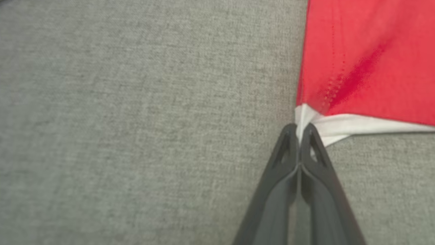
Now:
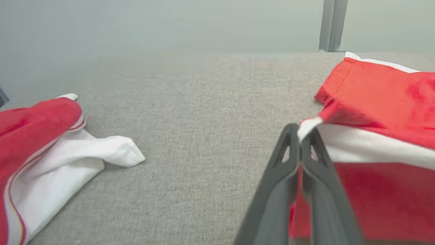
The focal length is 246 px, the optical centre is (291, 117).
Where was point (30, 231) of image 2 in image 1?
out of view
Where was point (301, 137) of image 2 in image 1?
on the gripper
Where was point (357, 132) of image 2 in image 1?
moved
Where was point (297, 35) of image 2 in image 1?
out of view
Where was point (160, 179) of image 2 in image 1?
[117, 9]
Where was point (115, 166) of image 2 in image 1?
out of view
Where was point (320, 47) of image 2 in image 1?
out of view
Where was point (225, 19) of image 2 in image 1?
out of view
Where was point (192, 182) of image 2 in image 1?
[167, 20]
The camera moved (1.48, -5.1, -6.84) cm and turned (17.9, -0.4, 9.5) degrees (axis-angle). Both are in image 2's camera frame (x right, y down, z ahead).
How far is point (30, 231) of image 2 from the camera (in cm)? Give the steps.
In image 1: out of view, so can't triangulate
Estimated depth ≈ 15.4 cm
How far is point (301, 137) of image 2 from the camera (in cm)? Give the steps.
In image 1: it moves with the camera, so can't triangulate
Estimated depth ≈ 9.6 cm
